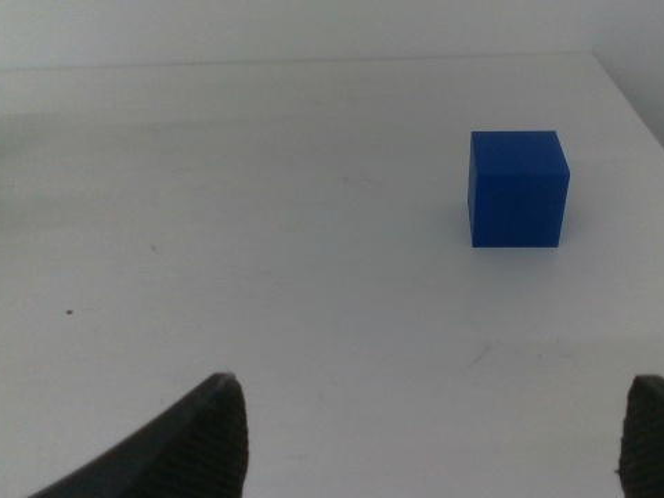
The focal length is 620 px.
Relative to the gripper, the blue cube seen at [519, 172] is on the right.
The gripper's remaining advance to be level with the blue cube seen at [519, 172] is 0.235 m.
